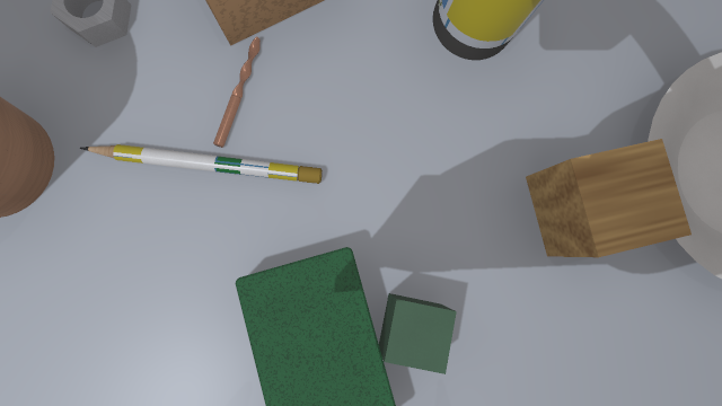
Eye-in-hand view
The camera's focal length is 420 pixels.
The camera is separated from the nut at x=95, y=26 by 22.6 centimeters.
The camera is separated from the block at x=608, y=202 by 20.0 centimeters.
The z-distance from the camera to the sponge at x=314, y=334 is 20.7 centimeters.
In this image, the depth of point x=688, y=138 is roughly 25.4 centimeters.
